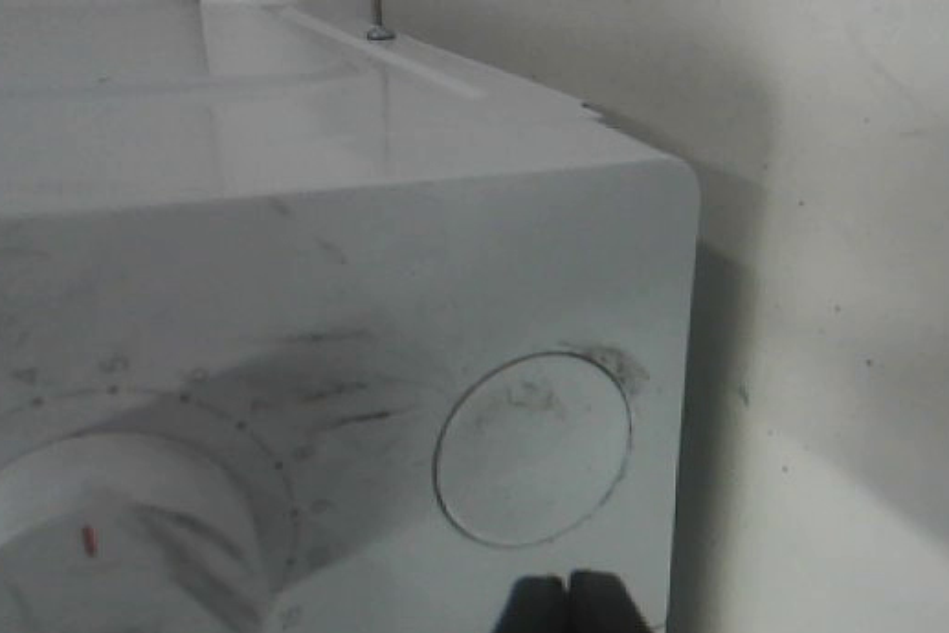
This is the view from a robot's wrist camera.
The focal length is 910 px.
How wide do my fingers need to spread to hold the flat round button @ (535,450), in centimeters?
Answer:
3.6 centimeters.
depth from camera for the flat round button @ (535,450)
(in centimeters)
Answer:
14.9 centimeters.
